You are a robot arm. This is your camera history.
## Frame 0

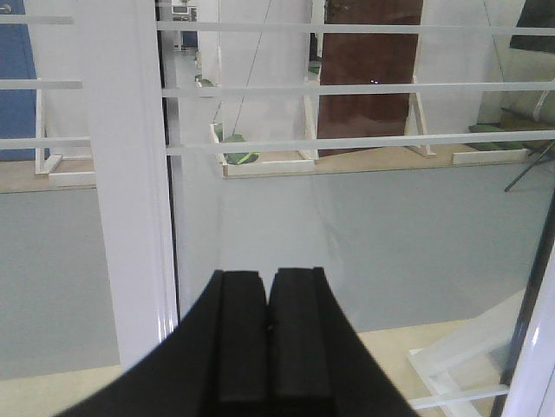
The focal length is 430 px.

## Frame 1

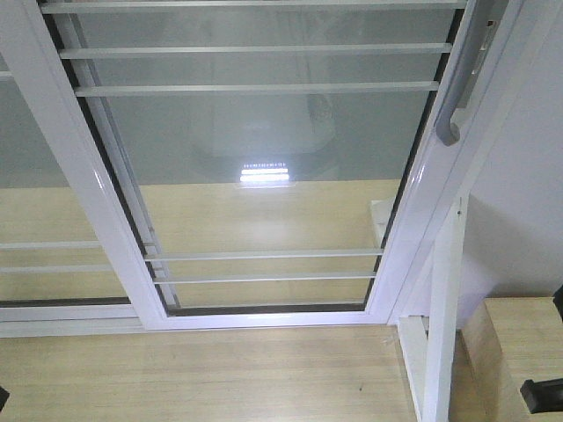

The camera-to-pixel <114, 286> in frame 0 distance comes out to 0.54 meters.
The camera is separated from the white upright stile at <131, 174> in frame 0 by 0.49 meters.
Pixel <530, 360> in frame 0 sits 0.74 meters from the camera.
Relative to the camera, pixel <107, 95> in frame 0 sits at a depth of 0.46 meters.
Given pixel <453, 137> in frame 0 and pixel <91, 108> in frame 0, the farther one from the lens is pixel <453, 137> in frame 0.
